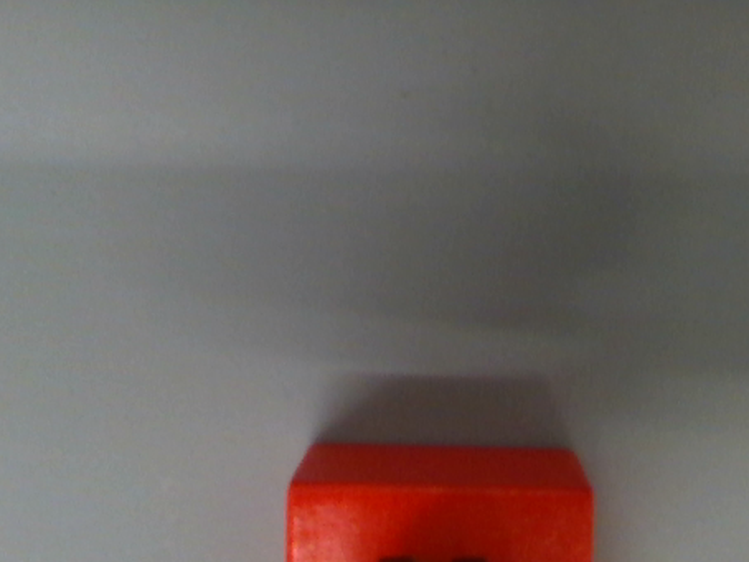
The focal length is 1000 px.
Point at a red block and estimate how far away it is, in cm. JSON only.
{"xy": [512, 506], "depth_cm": 14.5}
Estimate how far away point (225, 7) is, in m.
0.156
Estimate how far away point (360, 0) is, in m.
0.156
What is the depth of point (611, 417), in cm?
16.2
